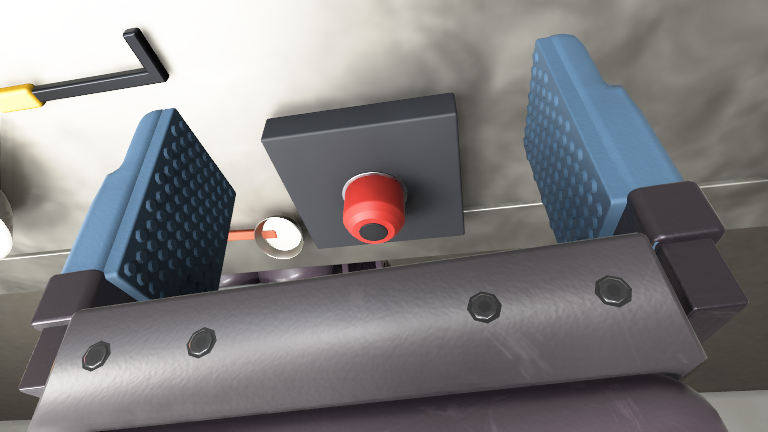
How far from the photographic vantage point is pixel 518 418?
0.054 meters

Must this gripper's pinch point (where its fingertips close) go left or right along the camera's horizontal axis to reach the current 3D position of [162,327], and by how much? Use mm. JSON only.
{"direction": "left", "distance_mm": 29}

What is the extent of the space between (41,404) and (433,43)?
26.8 centimetres

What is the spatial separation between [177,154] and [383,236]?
0.228m

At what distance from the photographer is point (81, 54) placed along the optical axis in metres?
0.289

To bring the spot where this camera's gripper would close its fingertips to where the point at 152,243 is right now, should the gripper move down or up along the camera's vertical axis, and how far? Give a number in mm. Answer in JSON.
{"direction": "down", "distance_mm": 32}

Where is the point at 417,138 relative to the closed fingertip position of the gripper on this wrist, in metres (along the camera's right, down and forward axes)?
(0.030, -0.029, 0.181)

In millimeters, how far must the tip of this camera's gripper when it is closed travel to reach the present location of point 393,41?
174

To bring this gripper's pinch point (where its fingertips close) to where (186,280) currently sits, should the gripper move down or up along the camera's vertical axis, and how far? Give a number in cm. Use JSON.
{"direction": "down", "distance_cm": 4.2}

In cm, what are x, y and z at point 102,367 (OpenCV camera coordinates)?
(-4.4, 2.4, 6.8)

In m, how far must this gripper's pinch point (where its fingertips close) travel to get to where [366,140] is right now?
0.185

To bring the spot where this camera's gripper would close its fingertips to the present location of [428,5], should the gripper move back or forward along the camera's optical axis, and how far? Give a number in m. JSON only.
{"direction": "forward", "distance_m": 0.133}

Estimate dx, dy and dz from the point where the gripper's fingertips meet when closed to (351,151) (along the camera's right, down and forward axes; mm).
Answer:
(-17, -21, 192)

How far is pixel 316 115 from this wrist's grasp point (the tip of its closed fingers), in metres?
0.201

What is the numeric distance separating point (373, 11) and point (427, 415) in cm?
25.7

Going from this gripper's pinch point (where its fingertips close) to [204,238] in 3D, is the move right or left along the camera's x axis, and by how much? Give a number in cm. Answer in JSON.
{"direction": "left", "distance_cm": 4.4}

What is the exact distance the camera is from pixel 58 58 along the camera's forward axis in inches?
11.49

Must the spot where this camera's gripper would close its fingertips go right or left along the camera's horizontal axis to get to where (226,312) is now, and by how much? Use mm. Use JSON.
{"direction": "left", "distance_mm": 19}

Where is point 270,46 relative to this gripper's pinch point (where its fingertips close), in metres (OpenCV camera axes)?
(-0.067, -0.083, 0.155)

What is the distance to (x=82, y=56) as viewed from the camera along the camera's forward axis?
29.1cm
